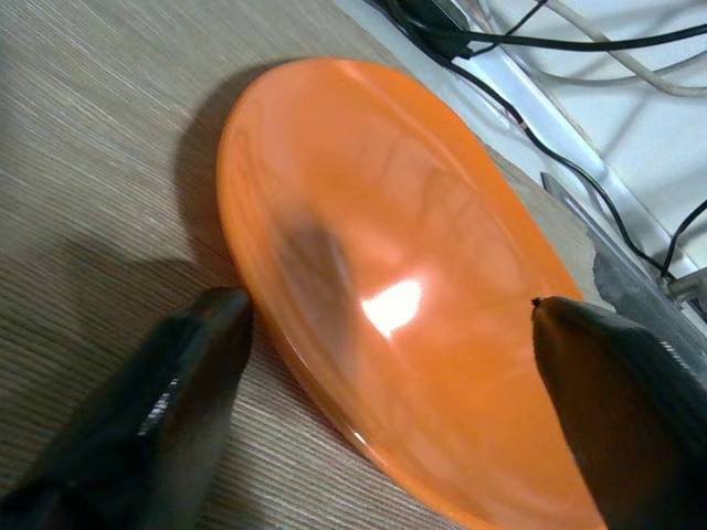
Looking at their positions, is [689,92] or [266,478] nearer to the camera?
[266,478]

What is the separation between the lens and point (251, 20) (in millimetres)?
205

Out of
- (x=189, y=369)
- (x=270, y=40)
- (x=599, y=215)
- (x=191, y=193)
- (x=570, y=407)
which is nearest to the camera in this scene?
(x=189, y=369)

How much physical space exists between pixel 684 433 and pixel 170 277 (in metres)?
0.11

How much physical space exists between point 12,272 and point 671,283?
0.63 m

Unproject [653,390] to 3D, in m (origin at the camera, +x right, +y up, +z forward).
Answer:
(0.042, -0.017, 0.062)

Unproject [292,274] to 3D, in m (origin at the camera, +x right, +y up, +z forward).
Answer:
(-0.020, -0.002, 0.135)

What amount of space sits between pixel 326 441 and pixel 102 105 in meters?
0.11

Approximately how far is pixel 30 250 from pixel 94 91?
0.06m

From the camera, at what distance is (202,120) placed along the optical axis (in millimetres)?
147

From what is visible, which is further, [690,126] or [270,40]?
[690,126]

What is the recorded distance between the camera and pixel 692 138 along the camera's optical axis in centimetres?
46.7

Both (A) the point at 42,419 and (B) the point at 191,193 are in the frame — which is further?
(B) the point at 191,193

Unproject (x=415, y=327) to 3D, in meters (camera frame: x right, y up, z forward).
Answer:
(0.021, -0.022, 0.164)

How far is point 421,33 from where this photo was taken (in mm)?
382

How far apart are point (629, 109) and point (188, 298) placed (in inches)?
19.90

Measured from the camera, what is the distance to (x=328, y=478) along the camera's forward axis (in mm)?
115

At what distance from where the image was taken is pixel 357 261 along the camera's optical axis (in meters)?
0.16

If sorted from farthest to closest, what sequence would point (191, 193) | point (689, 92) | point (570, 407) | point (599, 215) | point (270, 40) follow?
point (599, 215) > point (689, 92) > point (270, 40) > point (191, 193) > point (570, 407)

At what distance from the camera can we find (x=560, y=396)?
90 millimetres

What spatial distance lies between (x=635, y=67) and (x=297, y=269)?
0.43 metres

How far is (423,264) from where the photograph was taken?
0.19 metres

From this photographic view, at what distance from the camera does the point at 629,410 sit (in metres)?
0.07
